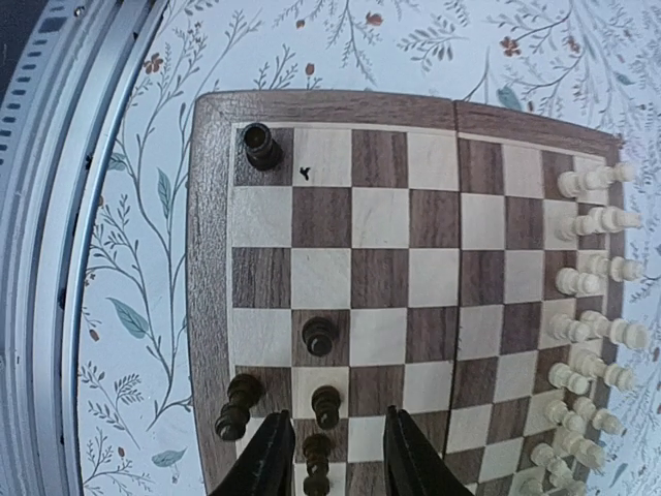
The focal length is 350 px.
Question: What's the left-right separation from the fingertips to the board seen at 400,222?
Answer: Right by 3.4 centimetres

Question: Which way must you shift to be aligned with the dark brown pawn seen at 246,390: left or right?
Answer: Left

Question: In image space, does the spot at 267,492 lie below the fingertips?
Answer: Yes

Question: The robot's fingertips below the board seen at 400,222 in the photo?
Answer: Yes

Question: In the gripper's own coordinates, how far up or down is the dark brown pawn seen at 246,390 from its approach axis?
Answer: Down by 4.4 centimetres

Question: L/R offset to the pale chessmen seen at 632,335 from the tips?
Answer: Right by 16.6 centimetres

